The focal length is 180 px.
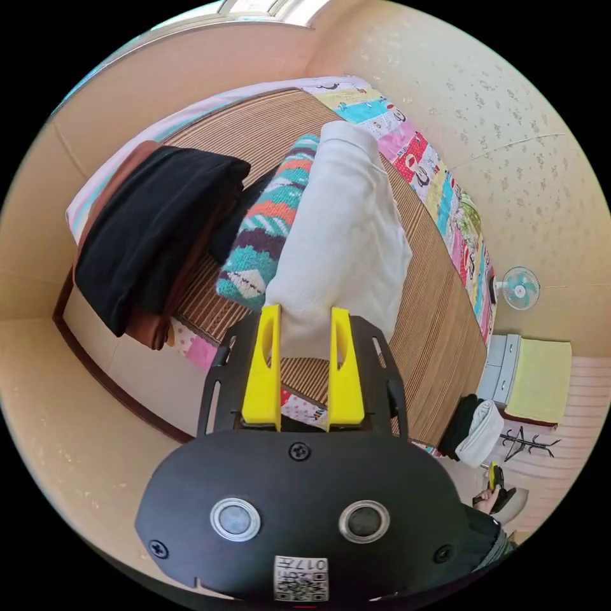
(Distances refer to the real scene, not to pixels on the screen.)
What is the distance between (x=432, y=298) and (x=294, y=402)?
0.669 meters

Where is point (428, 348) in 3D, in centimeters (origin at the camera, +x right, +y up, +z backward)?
(50.4, -15.3, -64.8)

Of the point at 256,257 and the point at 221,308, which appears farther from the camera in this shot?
the point at 221,308

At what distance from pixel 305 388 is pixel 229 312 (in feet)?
0.836

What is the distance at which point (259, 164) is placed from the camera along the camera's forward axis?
37.5cm

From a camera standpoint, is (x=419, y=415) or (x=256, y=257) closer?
(x=256, y=257)

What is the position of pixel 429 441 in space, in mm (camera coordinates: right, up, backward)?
(719, -769, -749)

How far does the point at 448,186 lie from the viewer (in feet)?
2.645

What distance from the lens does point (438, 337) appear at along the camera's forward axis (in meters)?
0.682

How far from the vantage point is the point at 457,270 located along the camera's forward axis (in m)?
0.792

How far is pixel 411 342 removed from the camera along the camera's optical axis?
591 millimetres

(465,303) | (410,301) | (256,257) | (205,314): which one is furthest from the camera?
(465,303)

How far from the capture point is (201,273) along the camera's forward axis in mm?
336

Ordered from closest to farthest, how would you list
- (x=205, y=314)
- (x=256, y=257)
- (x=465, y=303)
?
(x=256, y=257) < (x=205, y=314) < (x=465, y=303)

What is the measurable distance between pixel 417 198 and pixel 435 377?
823 mm

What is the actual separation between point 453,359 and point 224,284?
1.103m

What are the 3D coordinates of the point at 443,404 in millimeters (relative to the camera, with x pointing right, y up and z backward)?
(758, -521, -761)

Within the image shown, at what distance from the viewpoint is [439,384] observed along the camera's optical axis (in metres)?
0.716

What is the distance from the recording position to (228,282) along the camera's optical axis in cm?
20.6

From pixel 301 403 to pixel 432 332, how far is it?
61.2 centimetres

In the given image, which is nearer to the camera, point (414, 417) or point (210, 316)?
point (210, 316)

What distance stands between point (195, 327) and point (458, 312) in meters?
1.159

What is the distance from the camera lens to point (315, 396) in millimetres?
434
